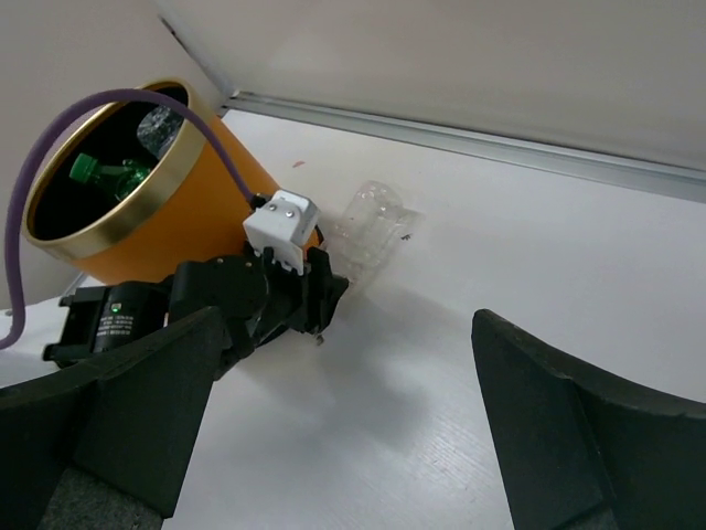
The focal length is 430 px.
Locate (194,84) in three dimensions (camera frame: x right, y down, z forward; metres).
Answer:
(-0.366, -0.385, 0.935)

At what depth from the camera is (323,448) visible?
46.0 cm

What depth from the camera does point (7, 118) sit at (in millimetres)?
728

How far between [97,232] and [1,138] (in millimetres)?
566

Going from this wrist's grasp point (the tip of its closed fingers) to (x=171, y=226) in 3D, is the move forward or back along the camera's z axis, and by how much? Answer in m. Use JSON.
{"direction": "forward", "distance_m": 0.249}

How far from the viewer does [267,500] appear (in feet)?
1.497

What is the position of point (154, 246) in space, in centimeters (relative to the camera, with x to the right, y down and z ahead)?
(-19.2, -1.4, 39.8)

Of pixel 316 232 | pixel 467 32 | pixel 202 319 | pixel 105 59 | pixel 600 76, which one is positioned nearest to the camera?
pixel 202 319

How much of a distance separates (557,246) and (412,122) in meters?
0.312

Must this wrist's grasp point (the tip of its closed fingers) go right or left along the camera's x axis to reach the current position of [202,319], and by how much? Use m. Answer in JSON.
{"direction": "left", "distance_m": 0.043}

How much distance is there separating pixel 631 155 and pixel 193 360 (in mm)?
524

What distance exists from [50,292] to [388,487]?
0.809 meters

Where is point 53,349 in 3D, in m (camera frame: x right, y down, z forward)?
(-0.233, 0.066, 0.323)

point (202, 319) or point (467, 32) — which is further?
point (467, 32)

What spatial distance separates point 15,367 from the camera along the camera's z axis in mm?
326

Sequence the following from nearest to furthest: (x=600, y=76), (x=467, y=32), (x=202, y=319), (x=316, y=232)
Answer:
(x=202, y=319)
(x=600, y=76)
(x=467, y=32)
(x=316, y=232)

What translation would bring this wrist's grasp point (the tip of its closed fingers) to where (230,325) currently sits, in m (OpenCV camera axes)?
(-0.092, 0.027, 0.169)

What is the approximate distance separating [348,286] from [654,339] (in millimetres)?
313

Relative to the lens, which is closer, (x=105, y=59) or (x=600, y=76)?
(x=600, y=76)

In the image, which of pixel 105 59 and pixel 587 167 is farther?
pixel 105 59

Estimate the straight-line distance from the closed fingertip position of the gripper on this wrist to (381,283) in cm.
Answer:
39.1

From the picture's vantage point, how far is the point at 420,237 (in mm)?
550

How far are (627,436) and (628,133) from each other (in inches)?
19.64

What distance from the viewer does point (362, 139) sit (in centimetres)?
69.9

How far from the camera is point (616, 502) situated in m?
0.067

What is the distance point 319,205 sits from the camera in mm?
659

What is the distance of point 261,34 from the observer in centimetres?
71.0
